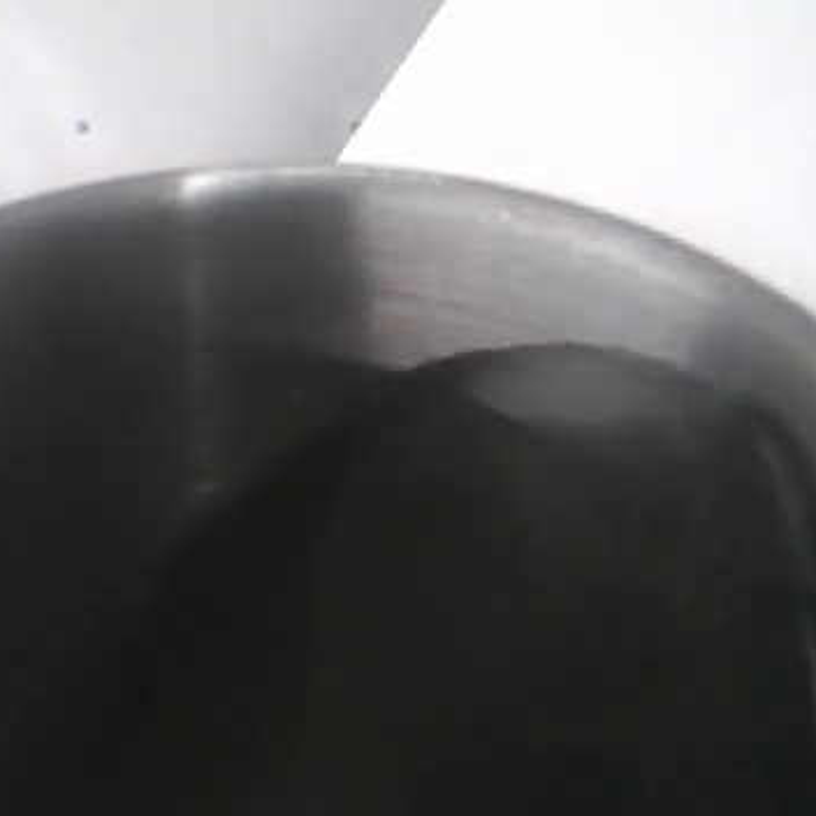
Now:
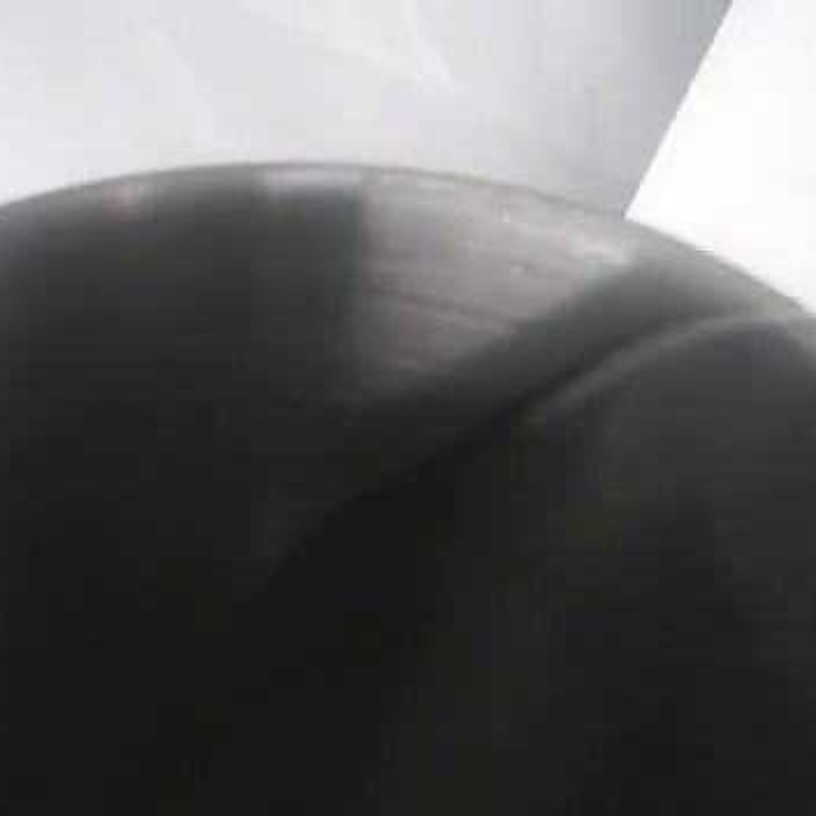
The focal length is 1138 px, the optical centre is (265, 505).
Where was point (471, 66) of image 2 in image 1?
out of view
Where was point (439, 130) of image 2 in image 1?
out of view
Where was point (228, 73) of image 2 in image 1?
out of view
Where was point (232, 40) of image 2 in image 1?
out of view
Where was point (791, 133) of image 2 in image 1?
out of view
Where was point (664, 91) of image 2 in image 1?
out of view
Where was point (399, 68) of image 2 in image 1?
out of view
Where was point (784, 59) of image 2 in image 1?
out of view
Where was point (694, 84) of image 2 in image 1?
out of view
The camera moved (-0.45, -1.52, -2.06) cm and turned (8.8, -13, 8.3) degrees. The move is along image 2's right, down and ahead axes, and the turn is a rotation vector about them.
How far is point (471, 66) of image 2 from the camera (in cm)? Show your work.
In image 1: out of view, so can't triangulate
Depth ≈ 53.3 cm
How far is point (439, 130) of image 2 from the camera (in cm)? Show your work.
In image 1: out of view, so can't triangulate
Depth ≈ 54.1 cm
